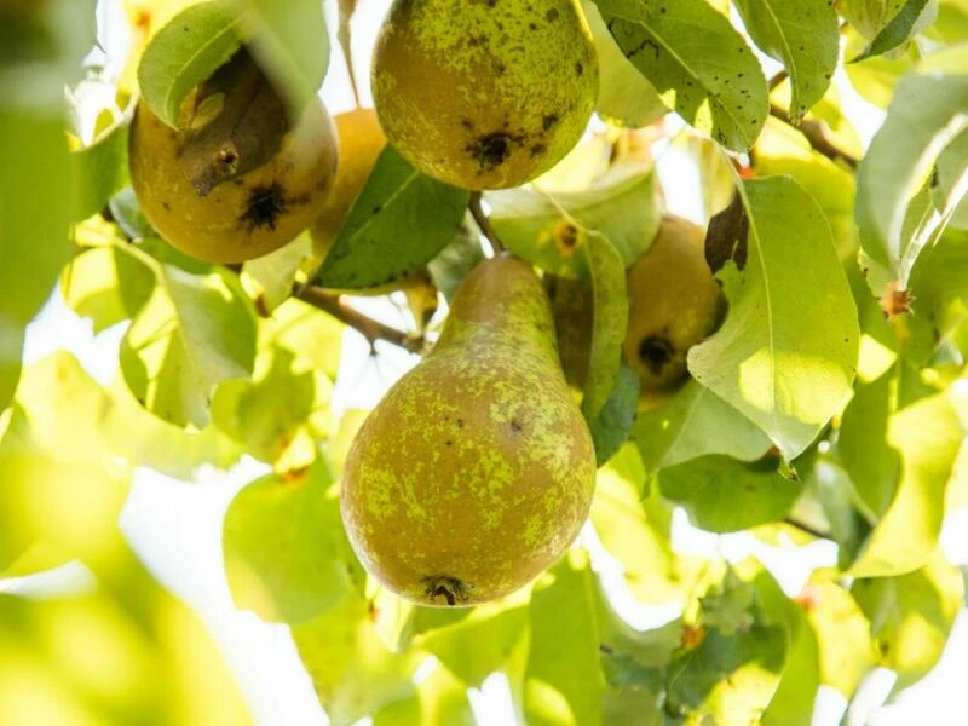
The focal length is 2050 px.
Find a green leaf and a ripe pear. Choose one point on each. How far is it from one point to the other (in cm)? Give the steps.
Green leaf: at (783, 322), depth ≈ 59.9 cm
Ripe pear: at (472, 453), depth ≈ 54.8 cm
Offset in the image plane ≈ 9.8 cm
Depth offset = 59.9 − 54.8 = 5.1 cm
Total distance = √(offset in the image plane² + depth offset²) = √(9.8² + 5.1²) = 11.0 cm
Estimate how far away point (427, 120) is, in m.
0.563
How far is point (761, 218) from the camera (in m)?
0.617
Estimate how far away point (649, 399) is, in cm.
68.4
